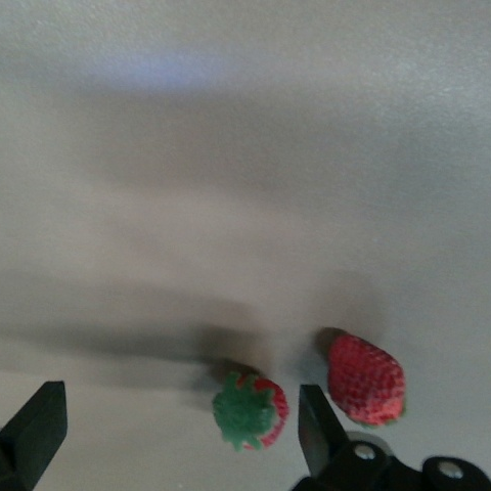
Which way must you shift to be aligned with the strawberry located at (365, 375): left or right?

right

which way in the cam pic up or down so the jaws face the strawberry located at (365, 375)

up

